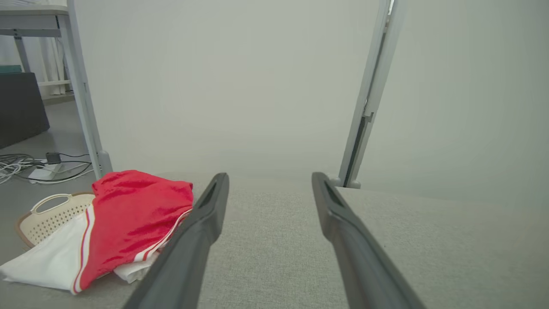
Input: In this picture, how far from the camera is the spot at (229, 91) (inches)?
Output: Its depth is about 28.5 in.
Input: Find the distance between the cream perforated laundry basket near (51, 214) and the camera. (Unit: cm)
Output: That's 67.1 cm.
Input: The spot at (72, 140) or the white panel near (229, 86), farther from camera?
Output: the spot at (72, 140)
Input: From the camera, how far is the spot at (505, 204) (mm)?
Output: About 794 mm.
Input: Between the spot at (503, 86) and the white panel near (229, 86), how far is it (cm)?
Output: My estimate is 89.2 cm.
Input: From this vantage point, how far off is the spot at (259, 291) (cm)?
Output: 24.0 cm from the camera.
